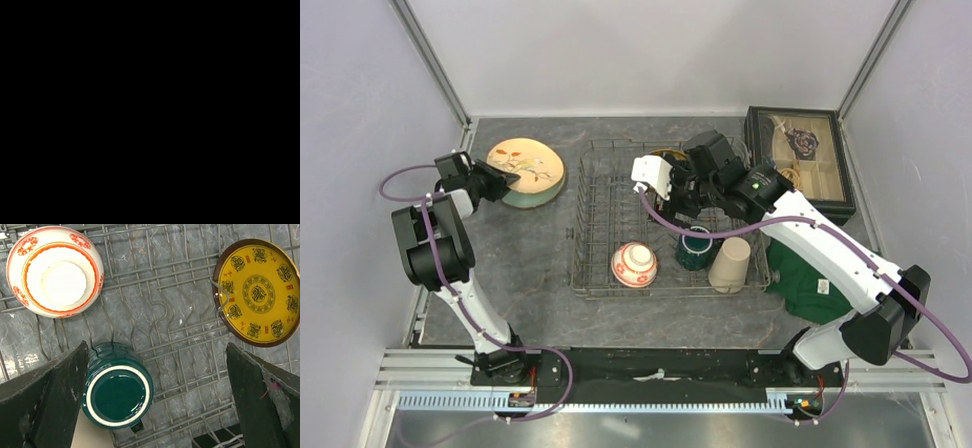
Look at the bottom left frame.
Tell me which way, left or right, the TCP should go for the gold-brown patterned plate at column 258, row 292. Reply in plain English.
It's right for the gold-brown patterned plate at column 258, row 292.
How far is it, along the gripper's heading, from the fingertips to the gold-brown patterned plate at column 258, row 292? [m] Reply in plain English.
The gold-brown patterned plate at column 258, row 292: 0.180 m.
